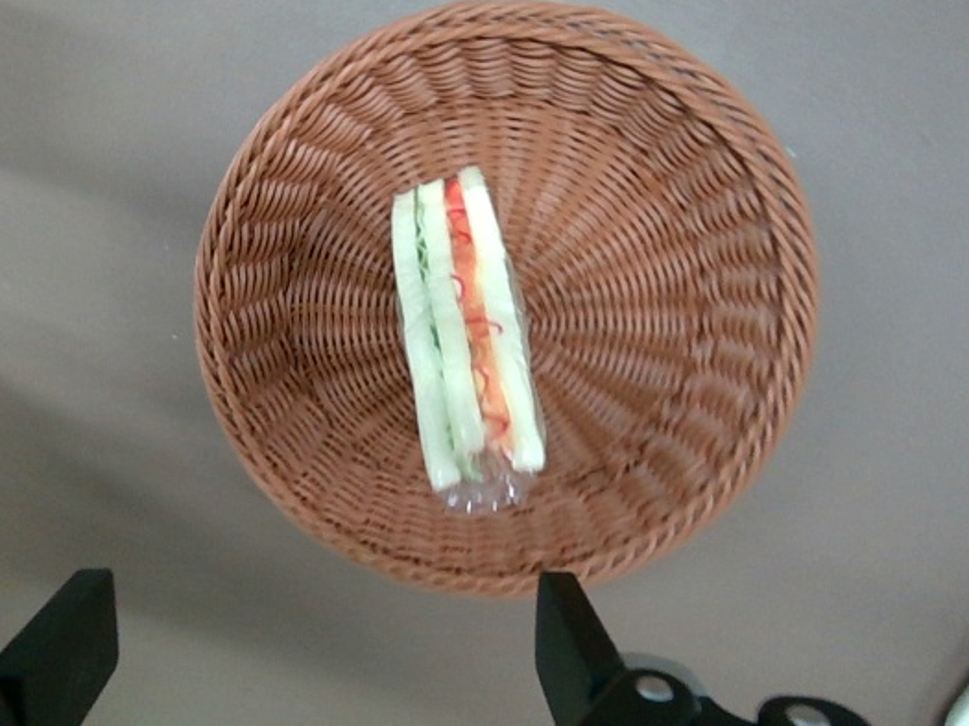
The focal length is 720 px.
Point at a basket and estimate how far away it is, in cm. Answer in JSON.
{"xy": [288, 268], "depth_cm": 38.7}
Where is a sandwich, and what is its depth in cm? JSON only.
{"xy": [466, 338], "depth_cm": 30.0}
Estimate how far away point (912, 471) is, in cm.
40.0
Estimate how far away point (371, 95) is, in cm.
33.2
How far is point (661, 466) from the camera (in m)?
0.38
